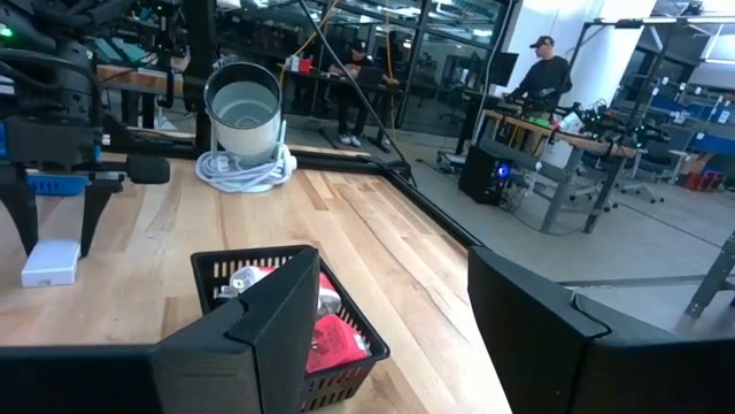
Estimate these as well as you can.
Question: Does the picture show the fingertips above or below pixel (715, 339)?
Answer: above

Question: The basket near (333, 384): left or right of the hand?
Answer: left

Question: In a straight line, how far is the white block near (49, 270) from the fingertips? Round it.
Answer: 14 in

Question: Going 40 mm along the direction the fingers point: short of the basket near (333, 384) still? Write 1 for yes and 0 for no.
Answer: 1

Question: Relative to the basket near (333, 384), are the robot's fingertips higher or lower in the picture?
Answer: higher

